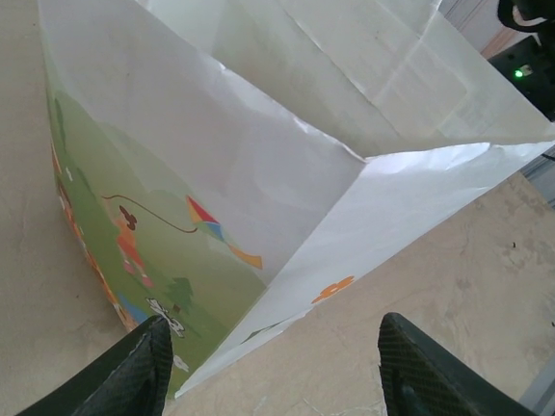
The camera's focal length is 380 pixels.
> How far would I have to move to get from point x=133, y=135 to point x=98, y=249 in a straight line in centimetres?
12.2
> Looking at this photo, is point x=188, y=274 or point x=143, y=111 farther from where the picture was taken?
point x=188, y=274
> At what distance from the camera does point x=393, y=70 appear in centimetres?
18.8
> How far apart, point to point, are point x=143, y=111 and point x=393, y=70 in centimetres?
13.2
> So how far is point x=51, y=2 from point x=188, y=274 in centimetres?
10.5
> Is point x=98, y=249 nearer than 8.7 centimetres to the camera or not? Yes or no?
No
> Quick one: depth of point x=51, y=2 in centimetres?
11.6
